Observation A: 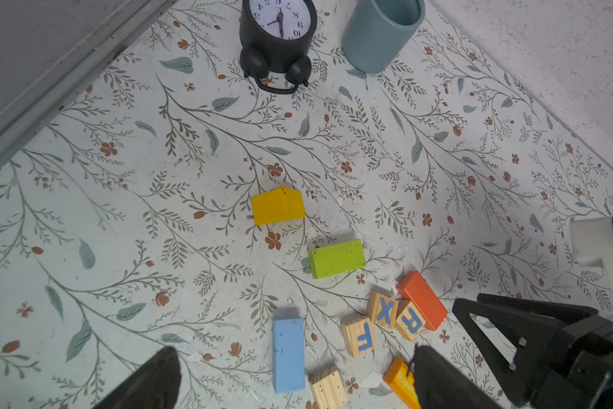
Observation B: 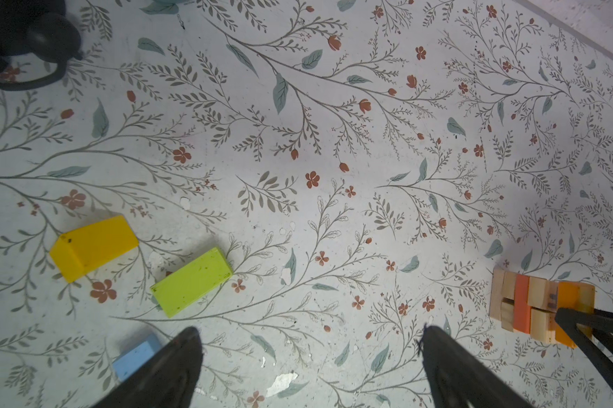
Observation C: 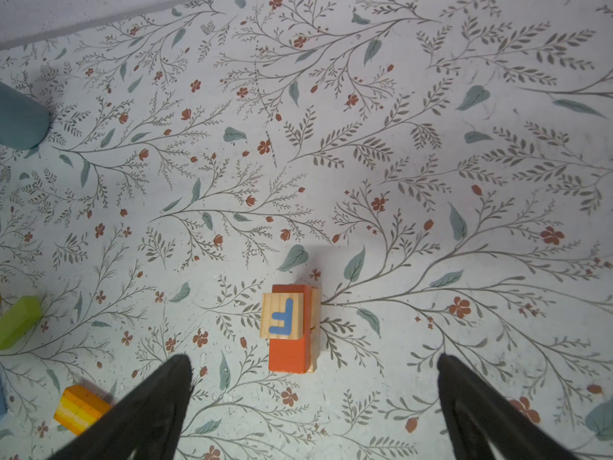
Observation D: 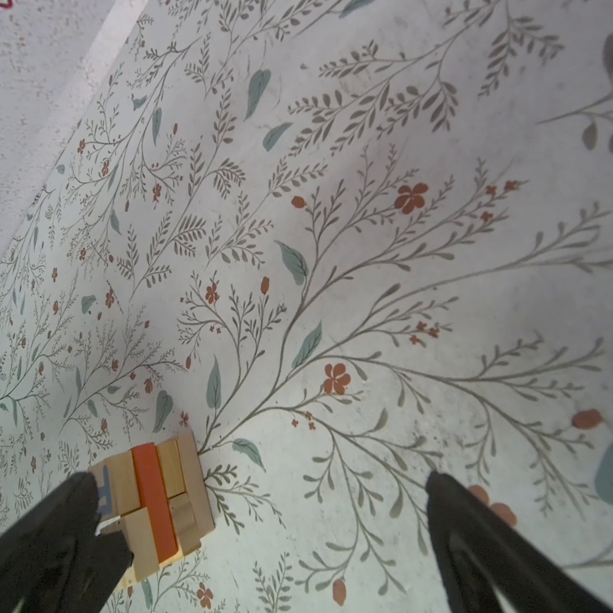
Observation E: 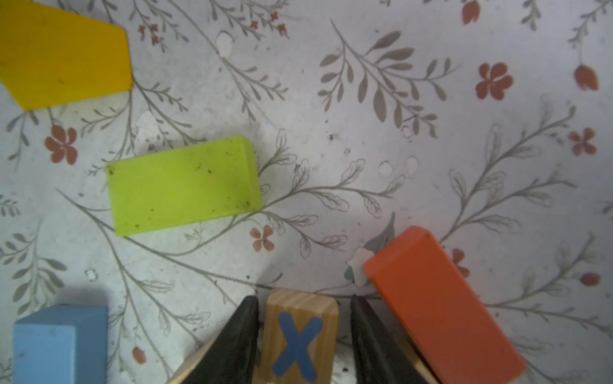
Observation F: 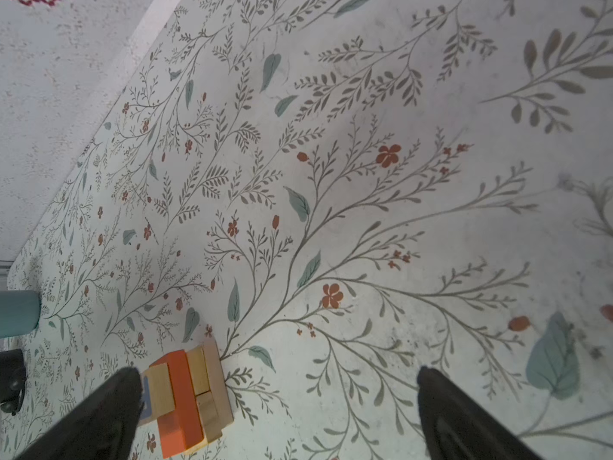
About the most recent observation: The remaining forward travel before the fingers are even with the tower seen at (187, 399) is 7.0 cm.
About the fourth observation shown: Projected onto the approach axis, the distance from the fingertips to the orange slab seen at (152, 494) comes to 7.1 cm.
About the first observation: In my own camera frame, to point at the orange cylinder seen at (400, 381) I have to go down.
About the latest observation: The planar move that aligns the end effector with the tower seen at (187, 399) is 6.4 cm left and 11.2 cm down.
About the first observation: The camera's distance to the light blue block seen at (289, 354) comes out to 23.8 cm.
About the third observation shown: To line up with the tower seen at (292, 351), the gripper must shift left.
